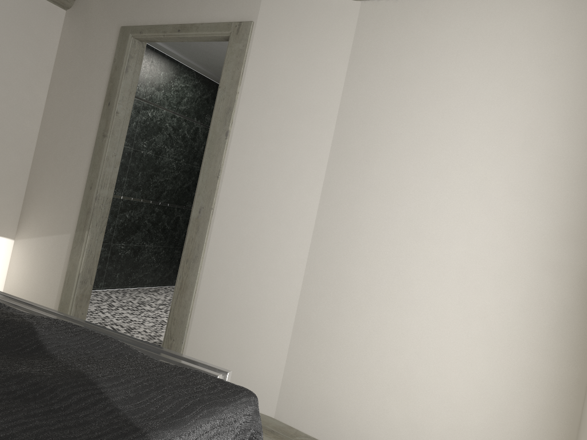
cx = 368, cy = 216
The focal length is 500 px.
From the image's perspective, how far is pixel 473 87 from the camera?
9.03 ft

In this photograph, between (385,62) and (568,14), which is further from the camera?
(385,62)

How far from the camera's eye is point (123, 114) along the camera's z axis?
414cm

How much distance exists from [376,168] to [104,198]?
2495 millimetres

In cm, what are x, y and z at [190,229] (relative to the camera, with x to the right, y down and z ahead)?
(-124, 9, 348)

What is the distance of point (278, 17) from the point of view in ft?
11.1

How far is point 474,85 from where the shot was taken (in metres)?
2.75

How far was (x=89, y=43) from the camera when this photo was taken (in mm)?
4395

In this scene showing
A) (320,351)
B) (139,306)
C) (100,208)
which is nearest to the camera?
(320,351)

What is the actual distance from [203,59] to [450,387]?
485 cm

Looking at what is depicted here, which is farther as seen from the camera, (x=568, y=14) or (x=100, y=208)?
(x=100, y=208)

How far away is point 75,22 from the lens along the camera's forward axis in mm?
4542

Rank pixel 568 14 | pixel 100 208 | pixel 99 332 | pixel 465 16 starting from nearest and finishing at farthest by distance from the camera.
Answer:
pixel 99 332 < pixel 568 14 < pixel 465 16 < pixel 100 208

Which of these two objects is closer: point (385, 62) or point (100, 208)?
point (385, 62)

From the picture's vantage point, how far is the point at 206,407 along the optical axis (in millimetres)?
1183

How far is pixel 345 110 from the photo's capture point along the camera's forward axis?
315cm

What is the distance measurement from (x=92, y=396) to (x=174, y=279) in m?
5.96

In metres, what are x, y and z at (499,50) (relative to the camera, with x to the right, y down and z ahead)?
(0.71, -0.89, 2.71)

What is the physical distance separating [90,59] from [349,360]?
138 inches

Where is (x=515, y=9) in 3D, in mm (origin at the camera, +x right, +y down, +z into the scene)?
(788, -1112, 2691)

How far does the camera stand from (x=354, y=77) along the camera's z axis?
124 inches

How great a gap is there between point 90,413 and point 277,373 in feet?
7.17

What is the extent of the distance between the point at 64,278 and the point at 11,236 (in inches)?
35.4
